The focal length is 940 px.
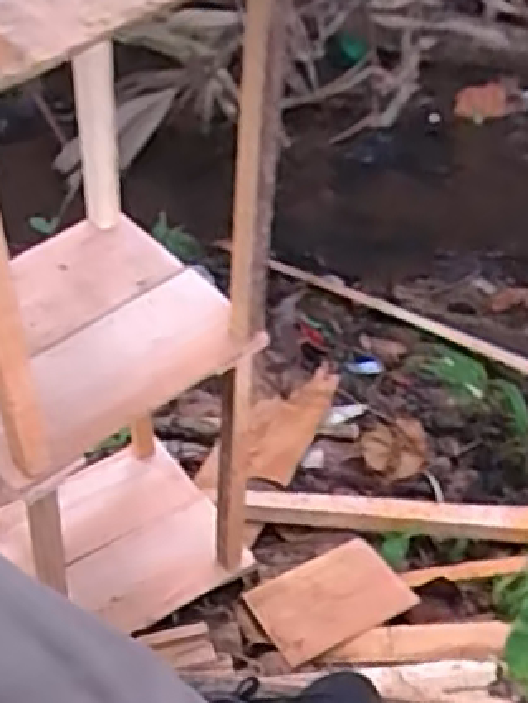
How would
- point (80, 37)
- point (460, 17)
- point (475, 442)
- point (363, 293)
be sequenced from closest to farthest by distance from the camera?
point (80, 37), point (475, 442), point (363, 293), point (460, 17)

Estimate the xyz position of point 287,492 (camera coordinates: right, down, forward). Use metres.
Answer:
(0.026, 0.163, 1.078)

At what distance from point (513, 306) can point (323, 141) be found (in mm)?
613

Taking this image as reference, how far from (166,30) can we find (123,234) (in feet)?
3.291

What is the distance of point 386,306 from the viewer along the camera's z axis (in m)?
1.500

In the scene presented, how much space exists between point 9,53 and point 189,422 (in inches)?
30.27

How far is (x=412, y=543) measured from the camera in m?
1.064

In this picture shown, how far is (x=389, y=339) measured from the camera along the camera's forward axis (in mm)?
1410

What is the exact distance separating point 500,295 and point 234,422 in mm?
866

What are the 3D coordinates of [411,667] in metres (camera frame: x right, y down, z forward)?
(0.145, 0.310, 0.909)

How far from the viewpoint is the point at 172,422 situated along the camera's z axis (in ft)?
3.887

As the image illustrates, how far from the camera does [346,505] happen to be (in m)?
1.073

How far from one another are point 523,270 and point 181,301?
0.967 m

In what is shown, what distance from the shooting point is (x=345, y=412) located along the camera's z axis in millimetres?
1218

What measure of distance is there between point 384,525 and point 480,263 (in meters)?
0.702

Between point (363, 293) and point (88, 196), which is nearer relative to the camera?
point (88, 196)

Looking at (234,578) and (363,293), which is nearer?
(234,578)

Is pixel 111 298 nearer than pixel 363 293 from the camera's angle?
Yes

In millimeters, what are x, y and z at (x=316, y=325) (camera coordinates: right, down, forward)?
(70, -32, 1344)

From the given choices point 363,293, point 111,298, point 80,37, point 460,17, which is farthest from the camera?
point 460,17

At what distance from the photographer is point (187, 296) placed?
2.625 feet

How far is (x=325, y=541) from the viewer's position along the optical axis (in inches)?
41.94

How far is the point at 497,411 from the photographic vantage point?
1.248 m
